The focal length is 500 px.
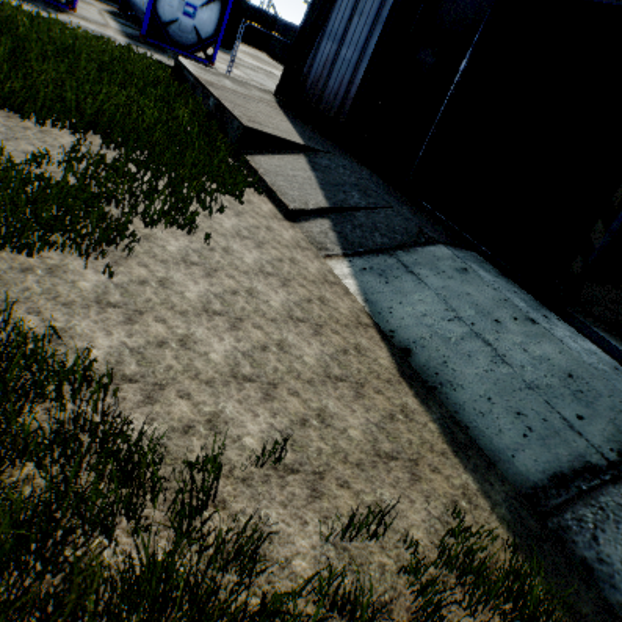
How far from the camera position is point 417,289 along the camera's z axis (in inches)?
284

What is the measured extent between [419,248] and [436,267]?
60 cm

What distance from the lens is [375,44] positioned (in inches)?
481

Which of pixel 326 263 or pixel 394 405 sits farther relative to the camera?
pixel 326 263

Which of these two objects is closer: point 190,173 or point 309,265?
point 309,265

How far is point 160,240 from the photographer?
6.15m

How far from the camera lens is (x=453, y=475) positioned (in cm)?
445

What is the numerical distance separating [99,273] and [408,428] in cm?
335

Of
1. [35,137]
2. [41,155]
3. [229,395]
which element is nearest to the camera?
[229,395]

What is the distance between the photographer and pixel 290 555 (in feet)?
10.6

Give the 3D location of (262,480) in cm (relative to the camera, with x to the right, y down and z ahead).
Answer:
(-33, 118, 365)

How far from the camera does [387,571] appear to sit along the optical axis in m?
3.38

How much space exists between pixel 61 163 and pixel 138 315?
127 inches

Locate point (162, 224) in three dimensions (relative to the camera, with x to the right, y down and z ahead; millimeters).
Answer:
(-1831, -1090, 6369)

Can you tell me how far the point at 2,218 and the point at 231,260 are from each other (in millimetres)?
2396

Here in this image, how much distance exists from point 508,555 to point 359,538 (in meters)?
1.29

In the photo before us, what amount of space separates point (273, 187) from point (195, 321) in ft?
16.0

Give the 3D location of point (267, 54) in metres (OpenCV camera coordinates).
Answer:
(-3.58, -21.56, 41.28)

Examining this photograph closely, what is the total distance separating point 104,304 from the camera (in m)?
4.68

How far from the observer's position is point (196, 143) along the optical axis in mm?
8695

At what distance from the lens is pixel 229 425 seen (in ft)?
13.1

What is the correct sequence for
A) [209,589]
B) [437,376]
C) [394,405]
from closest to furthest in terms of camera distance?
1. [209,589]
2. [394,405]
3. [437,376]

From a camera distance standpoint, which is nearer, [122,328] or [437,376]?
[122,328]
